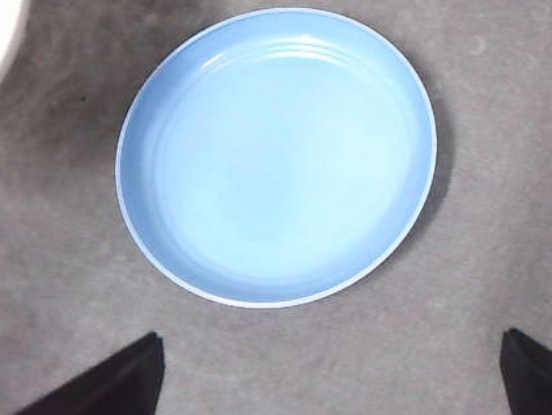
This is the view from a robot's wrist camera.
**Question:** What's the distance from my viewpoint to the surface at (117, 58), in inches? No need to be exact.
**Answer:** 17 inches

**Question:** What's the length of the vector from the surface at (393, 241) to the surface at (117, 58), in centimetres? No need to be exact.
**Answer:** 25 centimetres

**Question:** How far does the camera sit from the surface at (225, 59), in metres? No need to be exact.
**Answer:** 0.40 metres

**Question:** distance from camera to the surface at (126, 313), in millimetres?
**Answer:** 376 millimetres

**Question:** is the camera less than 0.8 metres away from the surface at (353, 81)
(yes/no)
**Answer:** yes

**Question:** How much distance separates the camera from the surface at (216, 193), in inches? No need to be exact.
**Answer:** 15 inches

